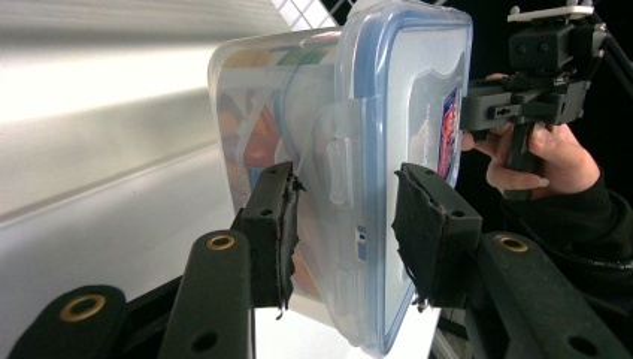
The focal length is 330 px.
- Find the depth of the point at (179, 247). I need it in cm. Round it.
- 18 cm
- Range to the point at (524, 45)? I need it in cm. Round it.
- 27 cm
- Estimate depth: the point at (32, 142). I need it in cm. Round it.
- 15 cm
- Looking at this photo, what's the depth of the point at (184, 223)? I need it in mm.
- 192 mm
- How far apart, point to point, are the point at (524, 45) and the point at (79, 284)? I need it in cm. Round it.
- 35 cm
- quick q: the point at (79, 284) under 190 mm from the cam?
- Yep
